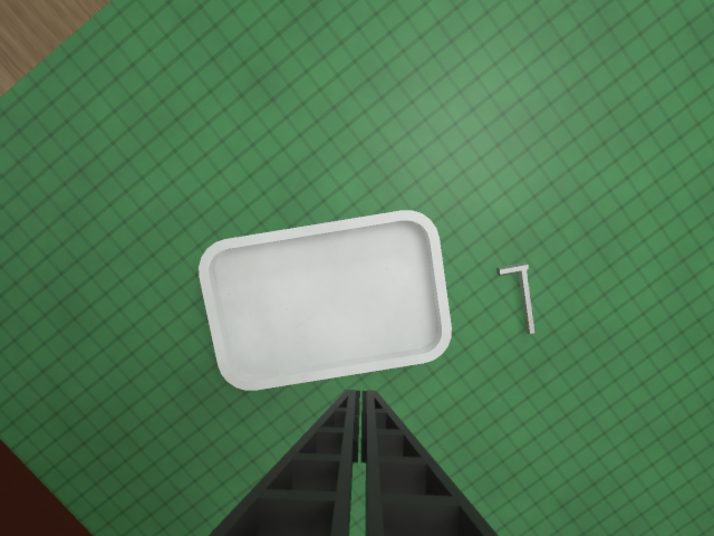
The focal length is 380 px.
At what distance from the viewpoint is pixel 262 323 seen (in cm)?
31.9

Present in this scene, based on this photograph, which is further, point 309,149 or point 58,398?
point 58,398

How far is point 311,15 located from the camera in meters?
0.295

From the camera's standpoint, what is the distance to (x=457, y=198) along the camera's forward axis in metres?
0.312

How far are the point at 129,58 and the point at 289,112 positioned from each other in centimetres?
12.8

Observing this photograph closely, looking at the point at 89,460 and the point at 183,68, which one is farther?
the point at 89,460

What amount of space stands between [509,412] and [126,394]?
329mm

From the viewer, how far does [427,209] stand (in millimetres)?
313

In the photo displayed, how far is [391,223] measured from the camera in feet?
1.020

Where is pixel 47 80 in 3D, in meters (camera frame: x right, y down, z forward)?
(-0.239, -0.145, 0.297)

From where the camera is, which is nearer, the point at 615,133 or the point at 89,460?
the point at 615,133

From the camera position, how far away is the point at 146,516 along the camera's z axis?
13.39 inches

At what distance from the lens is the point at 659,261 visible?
0.321 m

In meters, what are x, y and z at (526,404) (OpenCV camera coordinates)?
(0.147, 0.118, 0.333)

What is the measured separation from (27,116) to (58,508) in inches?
20.98

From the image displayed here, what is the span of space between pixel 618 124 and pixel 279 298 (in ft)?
1.007

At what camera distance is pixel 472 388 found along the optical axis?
1.086ft
